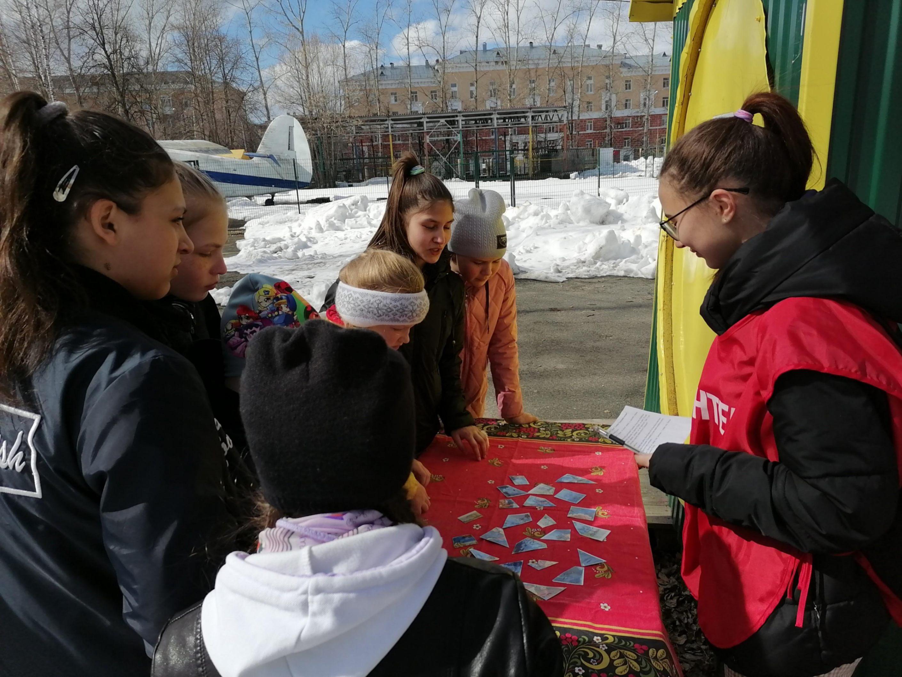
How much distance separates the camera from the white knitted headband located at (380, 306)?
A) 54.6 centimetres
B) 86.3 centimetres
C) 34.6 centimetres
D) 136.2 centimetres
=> D)
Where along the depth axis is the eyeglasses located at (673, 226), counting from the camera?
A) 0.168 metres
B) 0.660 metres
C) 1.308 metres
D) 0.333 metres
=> C)
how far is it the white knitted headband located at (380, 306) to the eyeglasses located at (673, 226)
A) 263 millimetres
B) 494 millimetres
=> B)
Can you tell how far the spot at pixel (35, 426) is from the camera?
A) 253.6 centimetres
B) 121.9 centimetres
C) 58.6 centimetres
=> B)
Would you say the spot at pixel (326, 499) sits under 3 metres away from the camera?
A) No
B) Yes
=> B)
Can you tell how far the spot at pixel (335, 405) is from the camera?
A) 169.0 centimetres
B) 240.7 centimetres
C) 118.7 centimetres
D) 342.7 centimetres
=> C)
